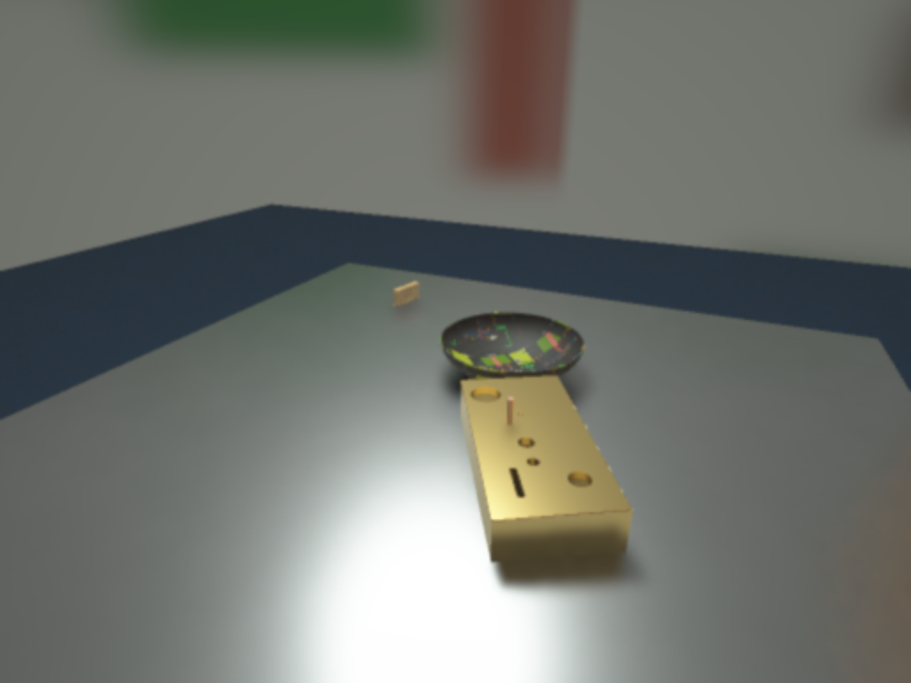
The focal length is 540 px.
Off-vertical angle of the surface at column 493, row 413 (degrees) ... 90 degrees
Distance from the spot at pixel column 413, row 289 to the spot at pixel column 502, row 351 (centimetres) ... 26cm
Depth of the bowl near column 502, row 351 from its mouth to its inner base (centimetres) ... 4cm
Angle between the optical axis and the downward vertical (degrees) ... 65 degrees
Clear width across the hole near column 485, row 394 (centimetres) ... 3cm
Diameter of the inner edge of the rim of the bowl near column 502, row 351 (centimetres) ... 18cm
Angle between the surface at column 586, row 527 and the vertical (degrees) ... 0 degrees
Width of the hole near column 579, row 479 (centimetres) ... 2cm
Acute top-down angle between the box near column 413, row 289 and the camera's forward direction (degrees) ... 39 degrees
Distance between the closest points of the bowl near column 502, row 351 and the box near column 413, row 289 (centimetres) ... 20cm
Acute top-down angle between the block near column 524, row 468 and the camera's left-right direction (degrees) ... 84 degrees
